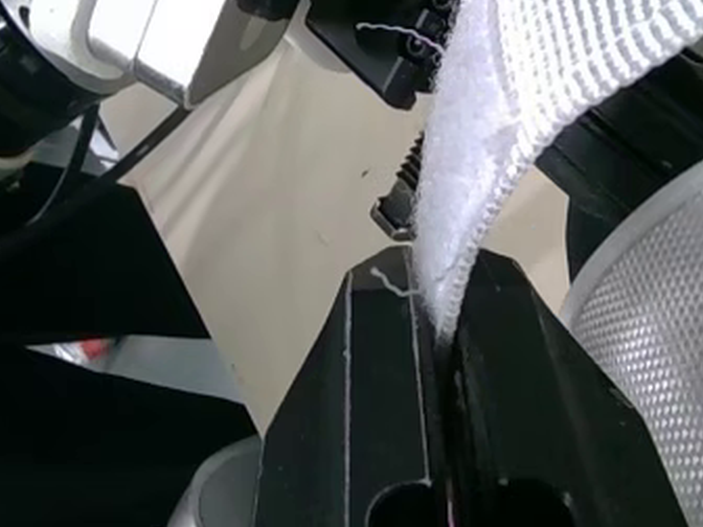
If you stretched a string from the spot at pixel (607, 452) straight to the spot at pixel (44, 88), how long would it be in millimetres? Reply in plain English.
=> Looks like 198mm.
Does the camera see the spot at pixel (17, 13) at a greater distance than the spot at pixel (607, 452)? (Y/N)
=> Y
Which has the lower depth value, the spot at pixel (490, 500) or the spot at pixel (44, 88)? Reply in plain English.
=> The spot at pixel (490, 500) is closer.
